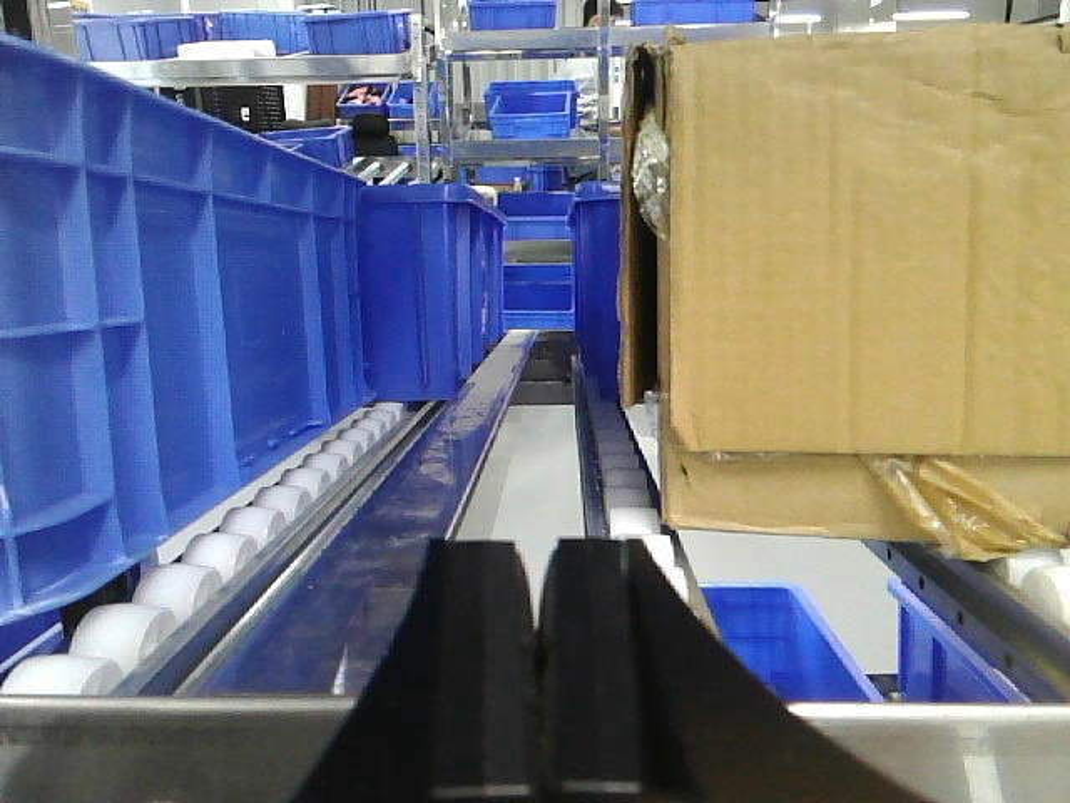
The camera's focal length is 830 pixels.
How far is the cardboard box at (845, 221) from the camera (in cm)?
32.2
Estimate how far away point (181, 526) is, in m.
0.319
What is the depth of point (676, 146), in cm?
31.7
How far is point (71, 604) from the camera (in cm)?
26.7
